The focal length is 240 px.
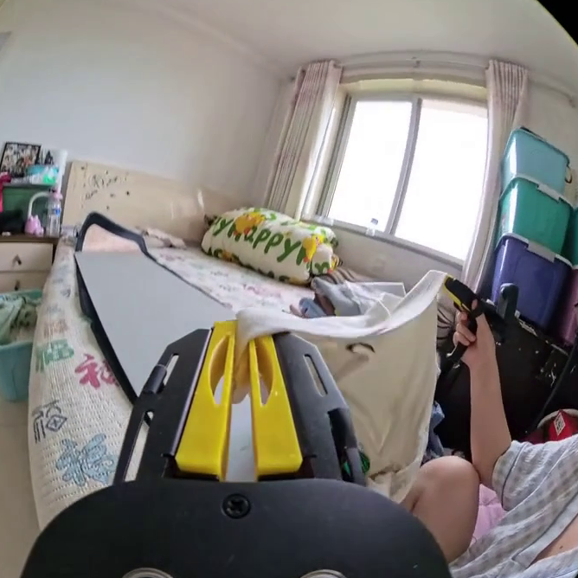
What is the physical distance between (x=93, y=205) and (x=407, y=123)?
9.340 feet

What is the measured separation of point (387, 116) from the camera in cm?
200.6

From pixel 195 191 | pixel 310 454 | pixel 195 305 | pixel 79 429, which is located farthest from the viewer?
pixel 195 191

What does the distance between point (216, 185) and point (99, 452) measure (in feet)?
8.612

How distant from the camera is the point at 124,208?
171.3 cm

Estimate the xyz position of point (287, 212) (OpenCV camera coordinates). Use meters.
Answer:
(0.001, -0.741, 2.321)

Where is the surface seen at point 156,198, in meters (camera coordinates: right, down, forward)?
(-1.169, -0.859, 1.926)

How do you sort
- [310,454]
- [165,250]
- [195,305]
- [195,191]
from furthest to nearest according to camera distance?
[195,191] → [165,250] → [195,305] → [310,454]

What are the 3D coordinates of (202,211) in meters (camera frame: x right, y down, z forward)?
(-0.847, -0.804, 2.311)

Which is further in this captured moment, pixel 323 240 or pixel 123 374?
pixel 323 240

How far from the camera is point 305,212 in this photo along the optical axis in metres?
2.357

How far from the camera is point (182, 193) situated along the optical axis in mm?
2112

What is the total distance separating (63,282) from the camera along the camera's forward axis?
0.635m

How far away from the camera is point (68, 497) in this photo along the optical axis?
0.391 ft

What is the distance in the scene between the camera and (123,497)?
3.4 cm

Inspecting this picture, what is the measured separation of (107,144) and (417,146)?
266.1 centimetres

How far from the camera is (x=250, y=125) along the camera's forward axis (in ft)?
8.021

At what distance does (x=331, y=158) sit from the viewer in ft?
7.763

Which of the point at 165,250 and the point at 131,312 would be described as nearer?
the point at 131,312

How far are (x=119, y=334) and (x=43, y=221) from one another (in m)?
1.539

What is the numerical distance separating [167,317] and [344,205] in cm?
214.6

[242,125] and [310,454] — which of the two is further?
[242,125]

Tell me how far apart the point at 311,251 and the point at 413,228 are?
37.84 inches
